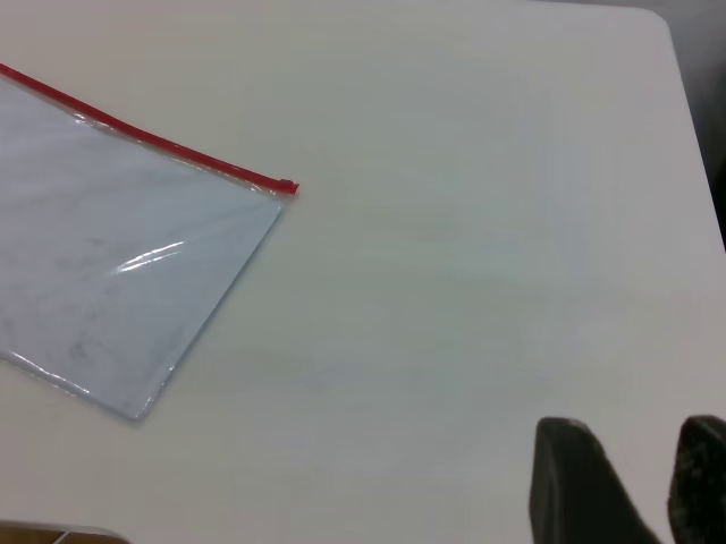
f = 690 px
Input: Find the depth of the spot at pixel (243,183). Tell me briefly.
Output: 0.593 m.
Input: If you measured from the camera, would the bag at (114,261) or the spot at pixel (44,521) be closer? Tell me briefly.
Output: Going with the spot at pixel (44,521).
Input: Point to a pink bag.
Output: I don't see the pink bag anywhere in the frame.
